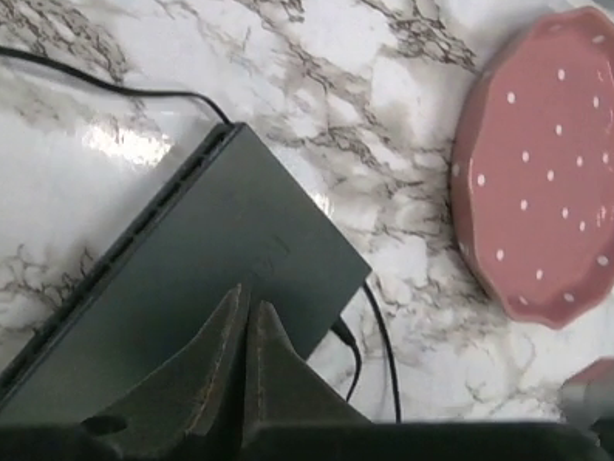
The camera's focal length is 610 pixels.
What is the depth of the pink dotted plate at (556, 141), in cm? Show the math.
Physical span ≈ 19.0 cm
Edges: (554, 14), (554, 327)
Apparent span = 327 - 14 = 313 px
Depth = focal length × physical span / apparent span = 610 × 19.0 / 313 = 37.0 cm
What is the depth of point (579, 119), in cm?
38.9
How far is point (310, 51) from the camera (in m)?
0.285
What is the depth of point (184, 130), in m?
0.258
